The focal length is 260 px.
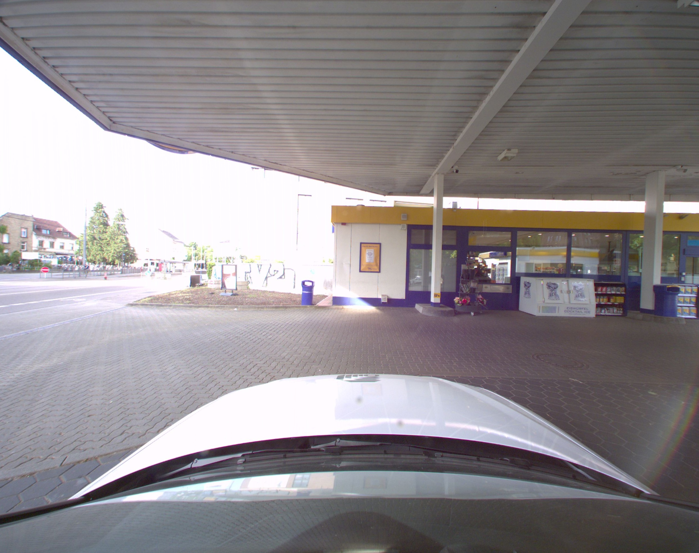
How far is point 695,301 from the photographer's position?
859 centimetres

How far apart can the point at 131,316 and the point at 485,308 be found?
12274 mm

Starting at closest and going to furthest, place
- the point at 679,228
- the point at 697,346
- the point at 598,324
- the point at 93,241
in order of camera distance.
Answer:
the point at 697,346
the point at 598,324
the point at 679,228
the point at 93,241

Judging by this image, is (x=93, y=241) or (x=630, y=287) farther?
(x=93, y=241)

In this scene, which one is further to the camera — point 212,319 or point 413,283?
point 413,283

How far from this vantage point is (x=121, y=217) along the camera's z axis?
213 ft

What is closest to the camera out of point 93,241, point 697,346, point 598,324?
point 697,346

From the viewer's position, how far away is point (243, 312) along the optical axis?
8951 mm

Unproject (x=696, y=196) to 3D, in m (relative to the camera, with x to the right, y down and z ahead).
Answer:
(13.63, -3.08, 10.41)

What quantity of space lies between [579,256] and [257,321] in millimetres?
15916

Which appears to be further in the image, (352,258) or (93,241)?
(93,241)

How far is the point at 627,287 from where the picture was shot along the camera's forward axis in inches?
359

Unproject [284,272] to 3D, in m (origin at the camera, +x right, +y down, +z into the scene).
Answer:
(-4.41, -0.14, 16.41)

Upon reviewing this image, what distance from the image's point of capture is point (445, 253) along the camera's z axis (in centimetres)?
935

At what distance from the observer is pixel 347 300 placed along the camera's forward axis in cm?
938

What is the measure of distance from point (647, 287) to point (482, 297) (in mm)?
5302

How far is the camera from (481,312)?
27.6ft

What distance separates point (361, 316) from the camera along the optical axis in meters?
7.95

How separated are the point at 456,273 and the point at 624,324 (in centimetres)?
464

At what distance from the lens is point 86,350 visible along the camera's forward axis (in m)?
5.17

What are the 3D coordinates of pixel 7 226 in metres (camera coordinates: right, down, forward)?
(-75.82, -10.38, 57.23)

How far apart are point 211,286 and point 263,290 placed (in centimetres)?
459

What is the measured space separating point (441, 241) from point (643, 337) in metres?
5.17
